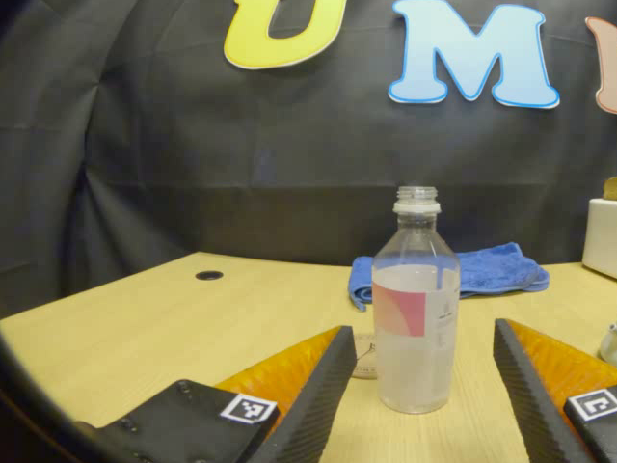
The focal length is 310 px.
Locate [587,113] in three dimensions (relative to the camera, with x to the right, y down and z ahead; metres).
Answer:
(0.578, -0.284, 0.406)

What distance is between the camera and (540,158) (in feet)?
1.53

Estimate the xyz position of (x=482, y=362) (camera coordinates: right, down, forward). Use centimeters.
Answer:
(16.5, 16.5, 26.0)

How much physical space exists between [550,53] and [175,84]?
3.194 ft

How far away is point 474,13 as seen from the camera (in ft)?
1.45

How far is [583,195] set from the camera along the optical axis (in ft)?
1.47

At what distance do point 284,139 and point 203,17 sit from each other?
0.57 metres

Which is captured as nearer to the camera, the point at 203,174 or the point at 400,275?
the point at 400,275

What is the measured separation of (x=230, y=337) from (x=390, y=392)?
22.6cm

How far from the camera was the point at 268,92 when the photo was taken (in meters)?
0.64

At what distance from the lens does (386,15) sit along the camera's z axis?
51.6 centimetres

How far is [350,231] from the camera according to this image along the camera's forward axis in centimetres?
62.7

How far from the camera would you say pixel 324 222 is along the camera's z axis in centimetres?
64.3

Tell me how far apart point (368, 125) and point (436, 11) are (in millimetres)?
351

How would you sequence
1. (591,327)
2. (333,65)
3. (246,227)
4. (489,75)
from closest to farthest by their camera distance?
(591,327) → (489,75) → (333,65) → (246,227)

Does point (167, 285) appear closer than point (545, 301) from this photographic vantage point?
No

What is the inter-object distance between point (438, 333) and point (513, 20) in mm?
730

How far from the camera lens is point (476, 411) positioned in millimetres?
190

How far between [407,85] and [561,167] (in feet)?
1.26

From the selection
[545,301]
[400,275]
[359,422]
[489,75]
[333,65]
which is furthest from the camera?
[333,65]

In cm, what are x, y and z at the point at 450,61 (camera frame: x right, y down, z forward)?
(26.4, -39.5, 48.5)

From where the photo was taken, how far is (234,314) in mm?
439
